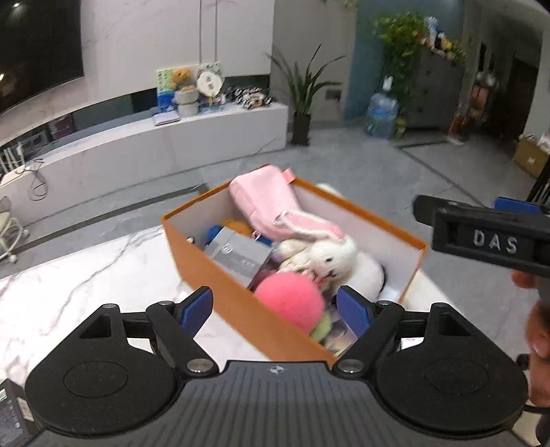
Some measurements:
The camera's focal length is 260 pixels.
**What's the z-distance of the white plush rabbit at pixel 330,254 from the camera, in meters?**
0.295 m.

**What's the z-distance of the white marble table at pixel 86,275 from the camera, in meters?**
0.314 m.

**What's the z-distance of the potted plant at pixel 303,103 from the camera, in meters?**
1.547 m.

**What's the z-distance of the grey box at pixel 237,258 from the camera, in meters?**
0.316 m.

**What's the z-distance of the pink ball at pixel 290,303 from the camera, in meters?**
0.242 m.

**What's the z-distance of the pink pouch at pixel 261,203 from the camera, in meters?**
0.350 m.

